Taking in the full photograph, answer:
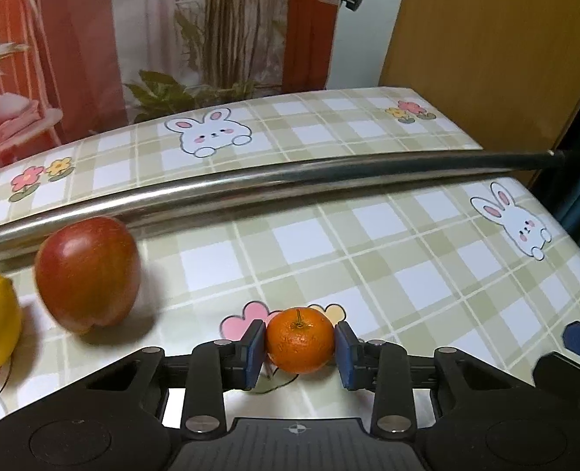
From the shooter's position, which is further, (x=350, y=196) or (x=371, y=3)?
(x=371, y=3)

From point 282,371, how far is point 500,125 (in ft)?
1.539

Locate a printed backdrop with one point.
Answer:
(87, 44)

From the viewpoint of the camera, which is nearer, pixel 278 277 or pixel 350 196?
pixel 278 277

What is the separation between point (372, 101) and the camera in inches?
15.46

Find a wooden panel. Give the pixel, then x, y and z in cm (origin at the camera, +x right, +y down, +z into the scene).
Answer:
(500, 44), at (29.1, -27.3, 32.6)

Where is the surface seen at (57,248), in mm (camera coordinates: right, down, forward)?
(-120, 5, 137)

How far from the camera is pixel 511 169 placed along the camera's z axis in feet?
1.044

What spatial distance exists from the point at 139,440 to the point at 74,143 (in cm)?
34.9

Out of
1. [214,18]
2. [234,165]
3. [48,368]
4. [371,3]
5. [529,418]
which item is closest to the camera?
[529,418]

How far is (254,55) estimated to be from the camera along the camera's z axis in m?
0.500

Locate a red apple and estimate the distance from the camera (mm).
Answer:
[87, 274], 137 mm

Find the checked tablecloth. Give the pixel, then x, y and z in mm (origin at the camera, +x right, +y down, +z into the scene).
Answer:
(392, 261), at (72, 18, 223)

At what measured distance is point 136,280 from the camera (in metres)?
0.162

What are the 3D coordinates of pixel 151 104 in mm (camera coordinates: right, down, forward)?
(-236, -225, 488)

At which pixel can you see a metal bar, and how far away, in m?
(261, 179), 0.227 m

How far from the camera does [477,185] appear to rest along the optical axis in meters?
0.296

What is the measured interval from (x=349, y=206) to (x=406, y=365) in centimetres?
18.0

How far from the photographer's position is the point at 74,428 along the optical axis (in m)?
0.049

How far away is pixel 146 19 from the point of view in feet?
1.230

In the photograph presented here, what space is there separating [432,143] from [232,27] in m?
0.365

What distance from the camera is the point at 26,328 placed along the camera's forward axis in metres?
0.157

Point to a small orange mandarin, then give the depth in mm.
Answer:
[300, 340], 134 mm
